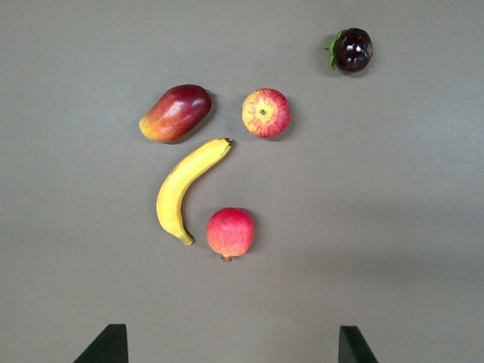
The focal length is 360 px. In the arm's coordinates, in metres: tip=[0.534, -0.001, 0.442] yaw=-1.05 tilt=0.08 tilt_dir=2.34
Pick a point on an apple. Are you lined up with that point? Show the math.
Apple: pixel (266, 109)
Going straight down, the gripper lands at: (271, 216)
Error right in the image ~ -0.003 m
Error up in the image ~ 0.166 m
Image right, in the arm's axes = (cos(yaw), sin(yaw)) = (cos(-1.05), sin(-1.05)) = (0.498, -0.867)
Image up, in the arm's axes = (-sin(yaw), cos(yaw)) = (0.867, 0.498)
Move = error right * image right + error up * image up = -0.003 * (0.498, -0.867) + 0.166 * (0.867, 0.498) = (0.142, 0.085) m
New position = tip + move = (0.534, -0.001) + (0.142, 0.085) = (0.676, 0.084) m
Length of the move = sqrt(0.142**2 + 0.085**2) = 0.165 m
Lined up (within 0.02 m)? 0.165 >= 0.02, so no
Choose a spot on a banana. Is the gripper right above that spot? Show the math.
Banana: pixel (203, 157)
Going straight down, the gripper lands at: (271, 216)
Error right in the image ~ -0.103 m
Error up in the image ~ 0.100 m
Image right, in the arm's axes = (cos(yaw), sin(yaw)) = (cos(-1.05), sin(-1.05)) = (0.498, -0.867)
Image up, in the arm's axes = (-sin(yaw), cos(yaw)) = (0.867, 0.498)
Move = error right * image right + error up * image up = -0.103 * (0.498, -0.867) + 0.100 * (0.867, 0.498) = (0.035, 0.139) m
New position = tip + move = (0.534, -0.001) + (0.035, 0.139) = (0.569, 0.138) m
Length of the move = sqrt(0.035**2 + 0.139**2) = 0.143 m
Lined up (within 0.02 m)? 0.143 >= 0.02, so no
